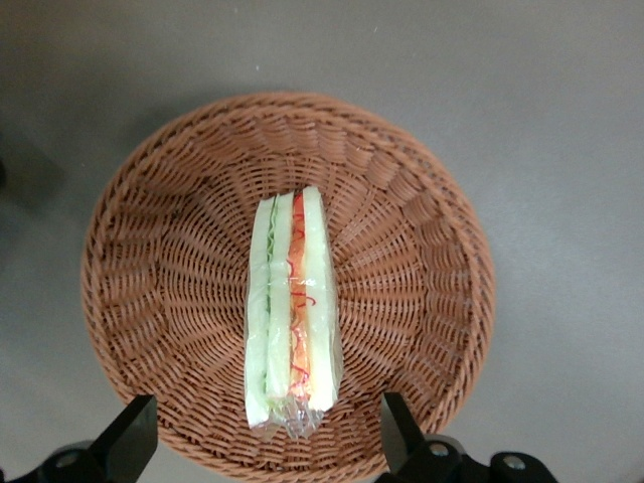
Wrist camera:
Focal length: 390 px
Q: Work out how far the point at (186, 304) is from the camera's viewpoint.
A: 0.320 meters.
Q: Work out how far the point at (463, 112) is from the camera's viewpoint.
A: 0.289 meters.
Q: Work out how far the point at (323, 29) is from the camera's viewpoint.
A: 0.283 meters.
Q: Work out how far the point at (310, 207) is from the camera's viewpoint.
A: 0.261 meters.
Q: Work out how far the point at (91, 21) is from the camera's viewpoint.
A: 0.293 meters.
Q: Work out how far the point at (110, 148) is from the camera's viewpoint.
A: 0.312 meters.
